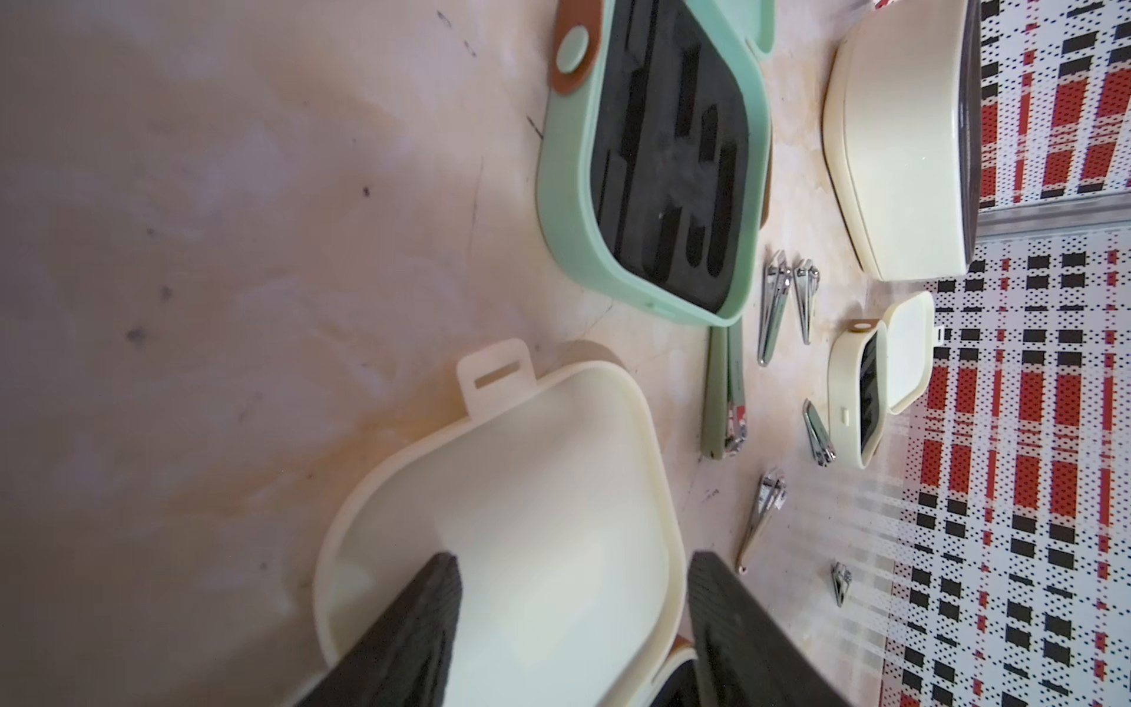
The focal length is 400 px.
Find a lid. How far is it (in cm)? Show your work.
Position in the image: (909, 317)
Endpoints: (908, 298), (908, 406)
Size in the image = 406 - 298 = 108 px
True size ≈ 11.1 cm
Distance = focal length · true size / size in the image = 400 · 11.1 / 108 = 41.1 cm
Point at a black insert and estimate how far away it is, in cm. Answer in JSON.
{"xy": [673, 136], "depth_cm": 14.4}
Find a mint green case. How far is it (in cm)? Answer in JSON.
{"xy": [575, 224], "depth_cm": 10.7}
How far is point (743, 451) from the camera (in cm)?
22.1
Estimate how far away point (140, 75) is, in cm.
6.3
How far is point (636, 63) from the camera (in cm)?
12.6
